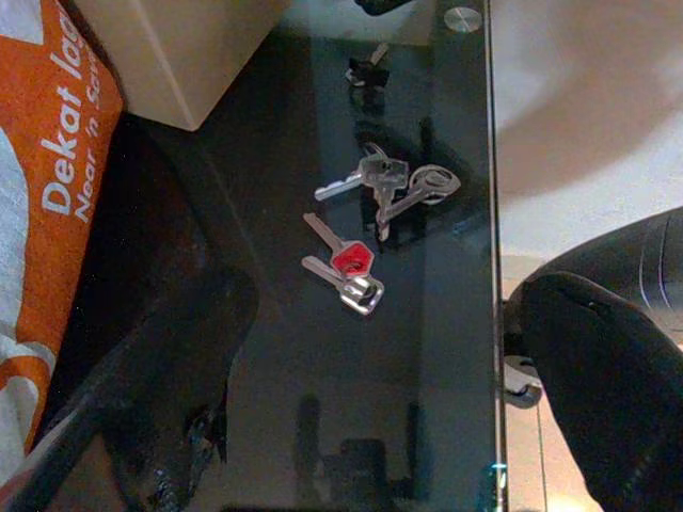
> How far does the spot at x=402, y=92 lie from the point of view of this shot? Measure in m. Number only.
0.292
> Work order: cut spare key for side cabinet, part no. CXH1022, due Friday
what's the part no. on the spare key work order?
The part number is CXH1022.
> What is the direct line distance between the spot at x=402, y=92 and the red-headed key at x=350, y=262? Measure in m. Number only.
0.133
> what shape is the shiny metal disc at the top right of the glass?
It's round.
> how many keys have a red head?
Just one
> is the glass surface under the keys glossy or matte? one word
Glossy
> how far away is the red-headed key at x=350, y=262 from the camera in this shot
Measure in m. Number only.
0.233
> How far away does the spot at x=490, y=325 sit from the point where this was shot? Measure in m. Number only.
0.224
